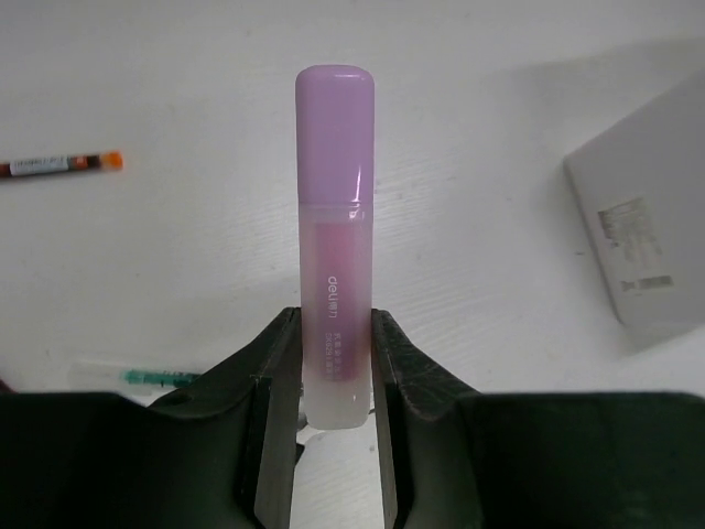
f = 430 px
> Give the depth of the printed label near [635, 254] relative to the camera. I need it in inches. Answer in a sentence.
The scene depth at the printed label near [635, 254] is 12 inches.
